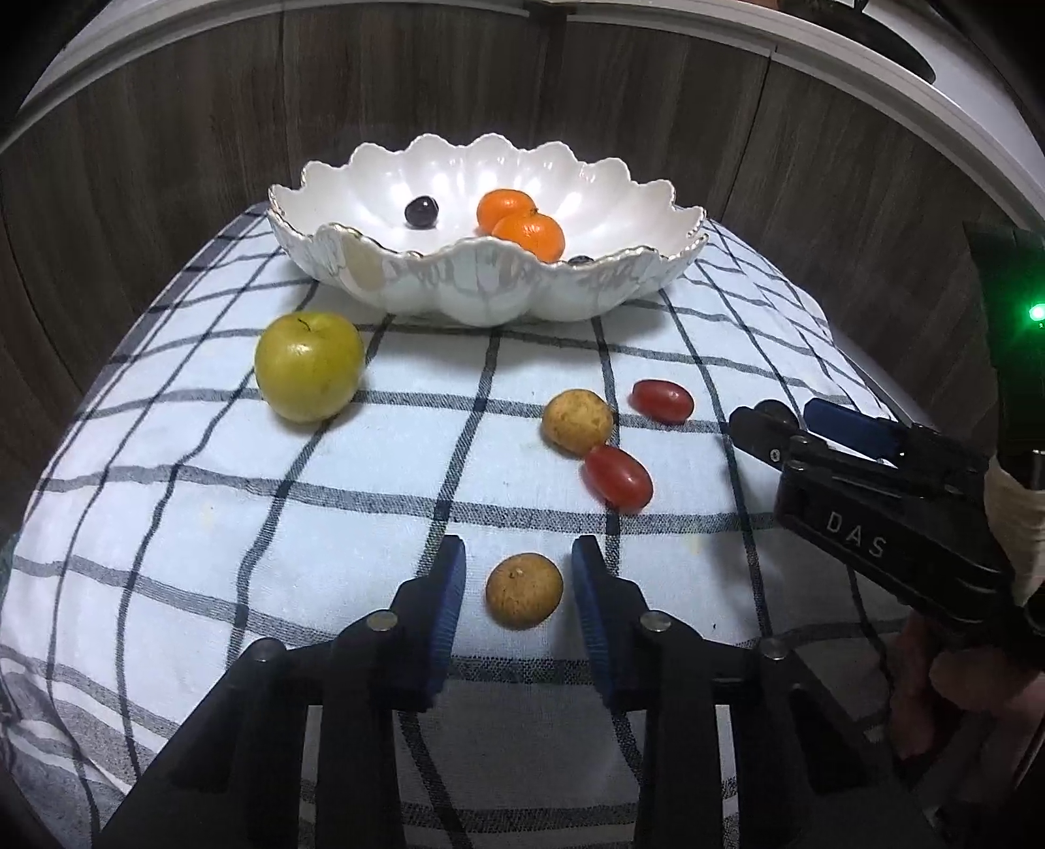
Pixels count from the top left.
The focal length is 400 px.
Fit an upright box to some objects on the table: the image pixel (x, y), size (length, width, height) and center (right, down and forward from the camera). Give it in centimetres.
small brown potato: [524, 589]; [2.1, 2.0, 1.8]; [0.0, 5.1, 11.2] cm
small brown potato: [576, 421]; [2.6, 2.0, 2.1]; [2.1, 0.1, 15.8] cm

